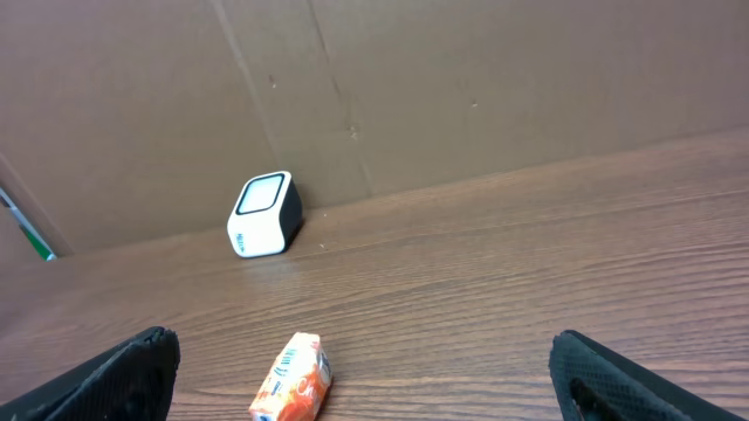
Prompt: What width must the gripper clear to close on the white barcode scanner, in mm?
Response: About 117 millimeters across.

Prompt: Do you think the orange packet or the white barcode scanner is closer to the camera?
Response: The orange packet is in front.

